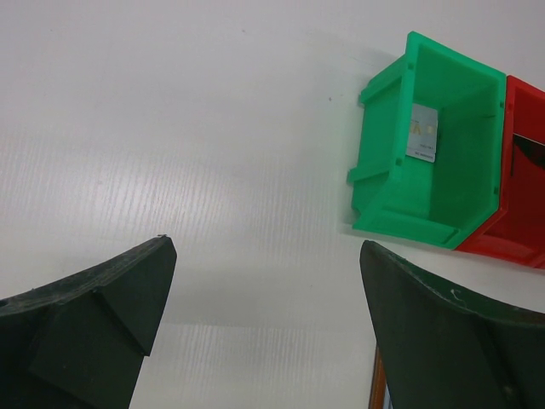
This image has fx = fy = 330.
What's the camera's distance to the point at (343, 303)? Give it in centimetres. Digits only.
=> 33.2
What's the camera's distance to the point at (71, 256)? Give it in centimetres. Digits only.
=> 26.1
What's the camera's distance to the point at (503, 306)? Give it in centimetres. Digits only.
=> 7.8
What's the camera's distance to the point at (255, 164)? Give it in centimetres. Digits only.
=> 31.5
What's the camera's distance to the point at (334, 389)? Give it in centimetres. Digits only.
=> 32.0
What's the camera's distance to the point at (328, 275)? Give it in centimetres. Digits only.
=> 33.0
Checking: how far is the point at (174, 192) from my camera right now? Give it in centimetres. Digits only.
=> 29.0
